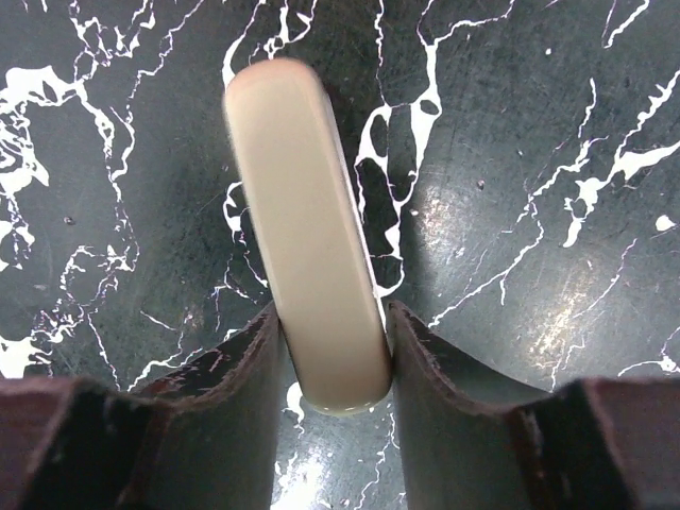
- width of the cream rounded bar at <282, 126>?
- 3.2 centimetres
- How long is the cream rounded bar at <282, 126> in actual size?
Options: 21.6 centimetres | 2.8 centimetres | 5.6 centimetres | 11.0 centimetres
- 11.0 centimetres
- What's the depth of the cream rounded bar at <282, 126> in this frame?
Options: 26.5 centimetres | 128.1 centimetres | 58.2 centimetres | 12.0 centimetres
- 12.0 centimetres
